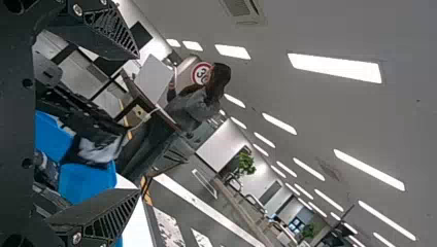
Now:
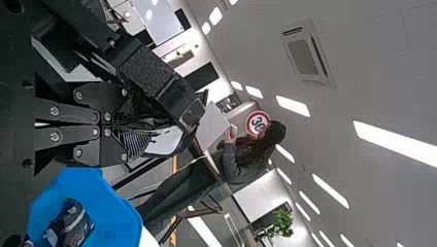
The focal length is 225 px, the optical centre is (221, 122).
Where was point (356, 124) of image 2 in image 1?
[290, 56]
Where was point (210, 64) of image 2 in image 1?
[139, 24]
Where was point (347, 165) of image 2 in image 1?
[289, 96]
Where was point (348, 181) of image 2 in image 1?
[293, 111]
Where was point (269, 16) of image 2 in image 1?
out of view
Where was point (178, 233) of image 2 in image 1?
[152, 193]
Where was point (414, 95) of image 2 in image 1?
[332, 18]
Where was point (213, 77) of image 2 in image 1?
[147, 38]
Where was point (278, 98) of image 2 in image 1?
[218, 46]
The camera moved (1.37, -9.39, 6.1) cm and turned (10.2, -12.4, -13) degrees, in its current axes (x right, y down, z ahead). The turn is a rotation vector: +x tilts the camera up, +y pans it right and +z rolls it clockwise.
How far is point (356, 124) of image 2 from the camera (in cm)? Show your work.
Match in image 1: (290, 56)
Lens distortion: small
With the camera's turn undone = (290, 56) rotated by (-10.2, 12.4, 13) degrees = (355, 117)
Disparity in y = 117 - 124 = -7 px, too small to triangulate
Depth by eye ≈ 293.4 cm
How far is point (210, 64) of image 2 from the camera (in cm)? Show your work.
Match in image 1: (139, 24)
Lens distortion: small
With the camera's turn undone = (139, 24) rotated by (-10.2, 12.4, 13) degrees = (211, 63)
Disparity in x = 211 - 210 = 1 px, too small to triangulate
Depth by eye ≈ 860.5 cm
